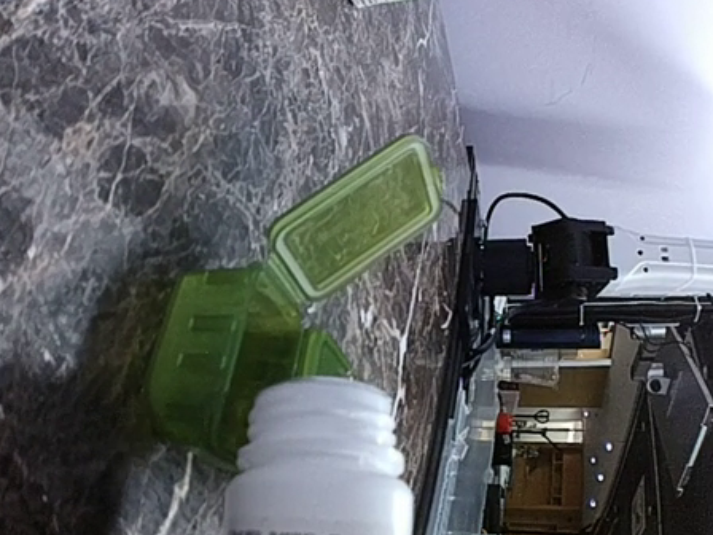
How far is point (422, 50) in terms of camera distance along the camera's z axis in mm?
420

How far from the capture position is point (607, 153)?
2.276 ft

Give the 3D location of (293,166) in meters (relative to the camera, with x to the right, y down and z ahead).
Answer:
(-0.020, -0.033, 0.174)

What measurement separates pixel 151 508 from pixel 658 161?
76.8cm

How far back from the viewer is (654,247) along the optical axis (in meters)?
0.518

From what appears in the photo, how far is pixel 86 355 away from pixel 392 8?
31.5 cm

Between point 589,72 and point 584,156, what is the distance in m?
0.122

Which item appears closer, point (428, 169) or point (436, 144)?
point (428, 169)

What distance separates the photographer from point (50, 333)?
7.9 cm

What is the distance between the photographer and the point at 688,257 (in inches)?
20.06

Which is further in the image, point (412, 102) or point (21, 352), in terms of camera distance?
point (412, 102)

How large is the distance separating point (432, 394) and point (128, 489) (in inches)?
12.59

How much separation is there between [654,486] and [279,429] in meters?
7.027

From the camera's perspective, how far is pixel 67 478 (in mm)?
79

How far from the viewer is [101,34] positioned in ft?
0.300

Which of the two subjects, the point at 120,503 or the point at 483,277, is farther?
the point at 483,277

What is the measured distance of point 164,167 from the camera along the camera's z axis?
11.1 cm

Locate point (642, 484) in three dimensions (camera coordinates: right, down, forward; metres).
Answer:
(3.635, 2.600, 5.826)

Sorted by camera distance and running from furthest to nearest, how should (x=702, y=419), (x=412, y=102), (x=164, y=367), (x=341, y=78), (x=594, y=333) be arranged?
(x=594, y=333)
(x=702, y=419)
(x=412, y=102)
(x=341, y=78)
(x=164, y=367)

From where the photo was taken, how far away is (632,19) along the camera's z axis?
0.575 m

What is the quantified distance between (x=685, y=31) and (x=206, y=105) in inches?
26.67

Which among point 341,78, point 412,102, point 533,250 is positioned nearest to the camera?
point 341,78

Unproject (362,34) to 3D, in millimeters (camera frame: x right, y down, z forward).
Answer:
(5, -118, 262)
